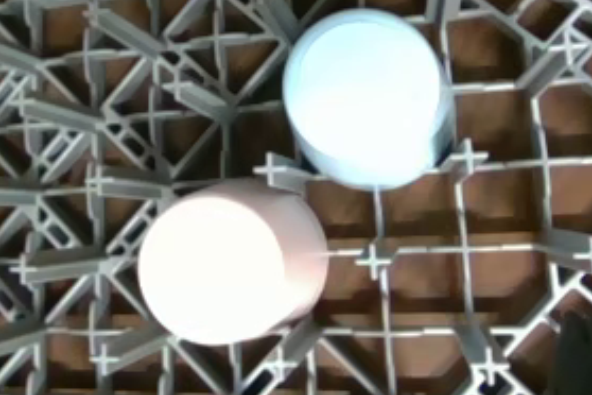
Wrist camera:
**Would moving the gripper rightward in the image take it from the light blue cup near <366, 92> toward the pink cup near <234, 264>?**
no

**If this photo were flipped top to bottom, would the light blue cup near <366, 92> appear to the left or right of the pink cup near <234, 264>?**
right

